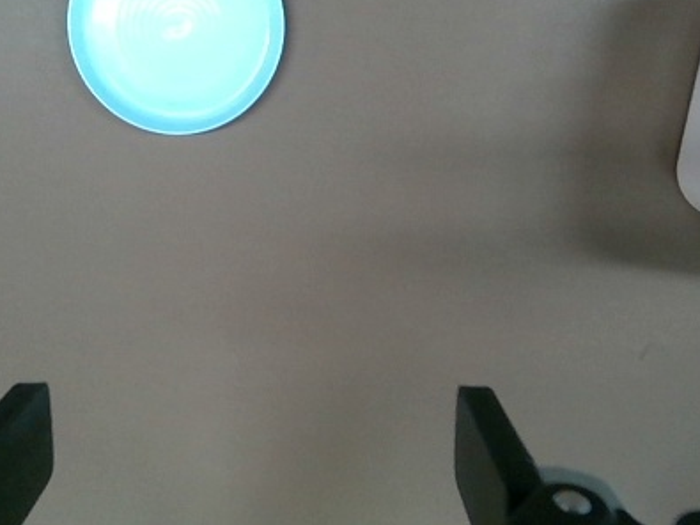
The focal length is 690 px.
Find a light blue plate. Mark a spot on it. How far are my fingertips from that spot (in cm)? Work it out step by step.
Where the fingertips would meet: pixel (253, 425), depth ≈ 16.4 cm
Light blue plate: pixel (174, 20), depth ≈ 59.9 cm
Forward = object depth − fingertip depth = 59.9 − 16.4 = 43.5 cm
Right of the fingertips ≈ -9.6 cm
Down from the fingertips ≈ -18.9 cm
Total distance = √(forward² + right² + down²) = √(43.5² + (-9.6)² + (-18.9)²) = 48.4 cm
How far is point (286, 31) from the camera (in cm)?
60.4
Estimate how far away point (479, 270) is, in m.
0.64
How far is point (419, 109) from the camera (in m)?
0.61
